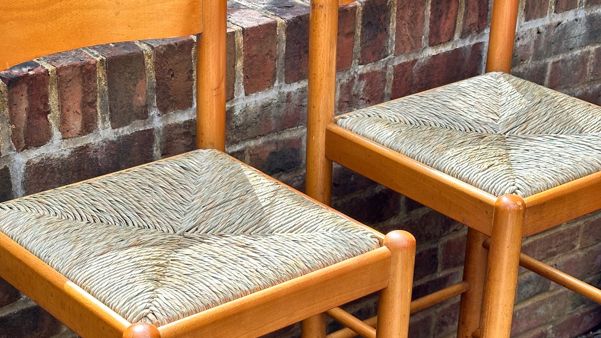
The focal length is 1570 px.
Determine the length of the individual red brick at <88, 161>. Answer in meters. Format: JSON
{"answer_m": 0.20}

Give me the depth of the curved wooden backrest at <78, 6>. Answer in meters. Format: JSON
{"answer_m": 2.06}

